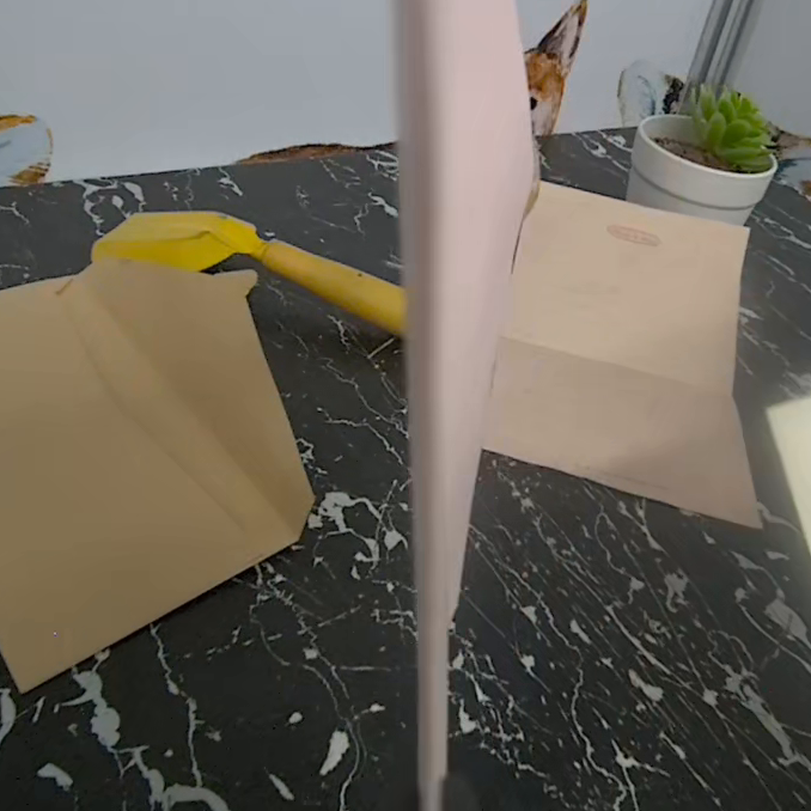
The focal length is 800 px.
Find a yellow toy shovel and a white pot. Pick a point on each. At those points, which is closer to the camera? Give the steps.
Yellow toy shovel: at (188, 242), depth ≈ 43.9 cm
White pot: at (683, 187), depth ≈ 50.5 cm
Comparison: 43.9 < 50.5
Closer: yellow toy shovel
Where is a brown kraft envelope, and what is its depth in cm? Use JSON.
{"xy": [85, 401], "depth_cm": 36.8}
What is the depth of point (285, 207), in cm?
54.6
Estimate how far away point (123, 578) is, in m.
0.302
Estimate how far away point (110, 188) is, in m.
0.523
